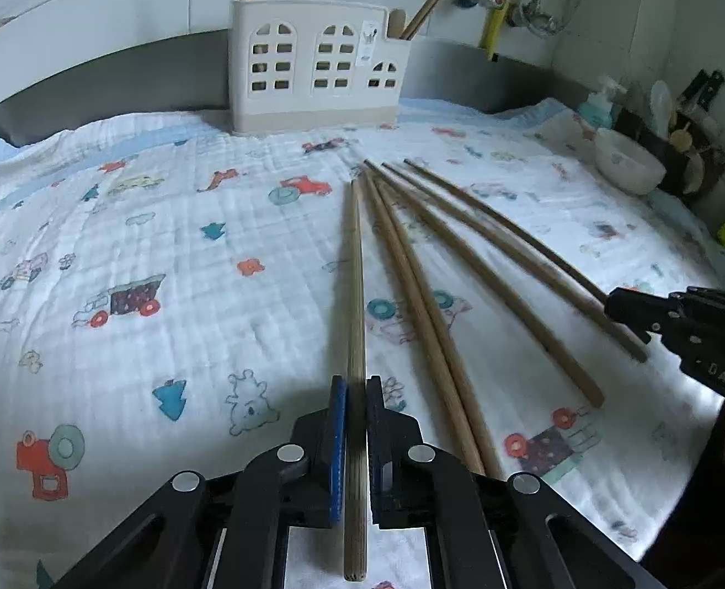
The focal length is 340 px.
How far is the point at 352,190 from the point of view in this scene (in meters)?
0.23

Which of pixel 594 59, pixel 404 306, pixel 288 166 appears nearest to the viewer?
pixel 404 306

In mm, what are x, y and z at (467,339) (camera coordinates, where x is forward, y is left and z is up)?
(156, -50, -21)

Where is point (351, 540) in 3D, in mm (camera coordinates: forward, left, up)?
(87, 3, -77)

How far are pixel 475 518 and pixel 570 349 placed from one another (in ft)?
0.45

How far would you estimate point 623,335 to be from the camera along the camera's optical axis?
0.17 meters

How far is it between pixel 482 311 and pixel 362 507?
11.5 cm

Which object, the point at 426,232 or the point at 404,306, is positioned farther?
the point at 426,232

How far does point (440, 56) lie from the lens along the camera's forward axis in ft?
1.33

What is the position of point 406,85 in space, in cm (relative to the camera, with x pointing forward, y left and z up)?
(42.2, -6.5, 30.2)

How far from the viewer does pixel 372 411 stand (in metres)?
0.10

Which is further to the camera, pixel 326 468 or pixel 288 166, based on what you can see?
pixel 288 166

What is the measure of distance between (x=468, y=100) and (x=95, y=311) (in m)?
0.57

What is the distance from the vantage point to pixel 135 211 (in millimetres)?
198

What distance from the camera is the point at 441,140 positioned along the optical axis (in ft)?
1.14

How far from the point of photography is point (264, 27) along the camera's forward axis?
222 millimetres

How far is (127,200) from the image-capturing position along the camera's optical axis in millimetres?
207

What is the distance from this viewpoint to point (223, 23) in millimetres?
280

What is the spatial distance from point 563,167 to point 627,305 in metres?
0.28

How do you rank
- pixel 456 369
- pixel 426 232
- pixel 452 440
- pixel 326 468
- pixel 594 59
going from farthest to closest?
1. pixel 594 59
2. pixel 426 232
3. pixel 456 369
4. pixel 452 440
5. pixel 326 468

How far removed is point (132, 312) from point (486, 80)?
1.934ft

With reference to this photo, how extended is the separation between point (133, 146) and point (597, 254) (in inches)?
17.73

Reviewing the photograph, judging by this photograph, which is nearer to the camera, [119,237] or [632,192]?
[119,237]
